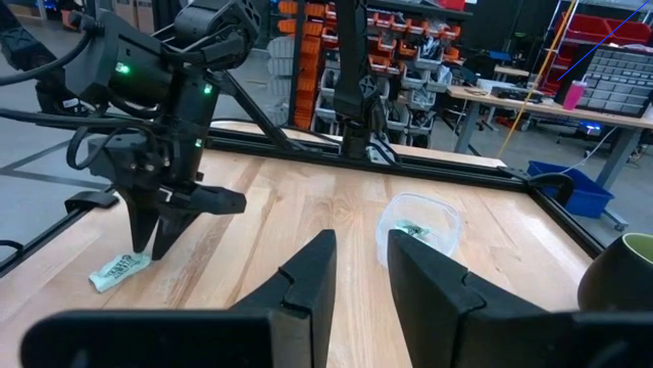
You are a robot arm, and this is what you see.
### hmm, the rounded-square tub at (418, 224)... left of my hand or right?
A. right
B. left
A. right

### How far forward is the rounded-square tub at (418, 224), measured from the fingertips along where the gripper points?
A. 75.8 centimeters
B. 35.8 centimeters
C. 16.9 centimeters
B. 35.8 centimeters

